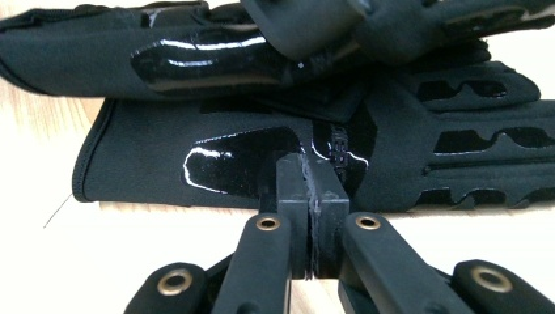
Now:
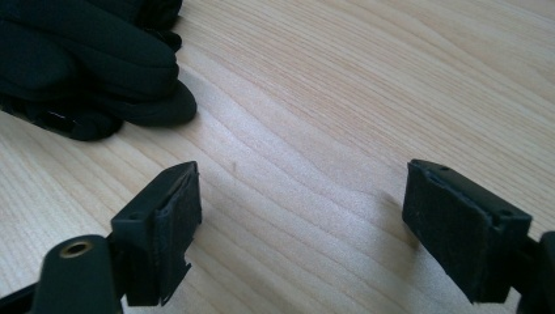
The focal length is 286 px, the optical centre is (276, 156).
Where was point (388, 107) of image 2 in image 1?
out of view
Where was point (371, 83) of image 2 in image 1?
out of view
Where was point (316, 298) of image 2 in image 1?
out of view
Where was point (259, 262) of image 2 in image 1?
out of view
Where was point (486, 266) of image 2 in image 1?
on the gripper
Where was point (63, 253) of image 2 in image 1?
on the gripper
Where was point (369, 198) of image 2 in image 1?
out of view
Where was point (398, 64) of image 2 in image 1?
out of view
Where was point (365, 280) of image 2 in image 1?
out of view
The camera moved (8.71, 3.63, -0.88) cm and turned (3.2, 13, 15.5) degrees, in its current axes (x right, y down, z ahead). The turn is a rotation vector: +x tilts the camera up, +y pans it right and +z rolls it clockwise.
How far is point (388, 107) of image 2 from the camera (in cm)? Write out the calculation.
Match in image 1: out of view, so can't triangulate
Depth ≈ 13.1 cm
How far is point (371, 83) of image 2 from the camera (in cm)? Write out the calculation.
Match in image 1: out of view, so can't triangulate
Depth ≈ 13.9 cm
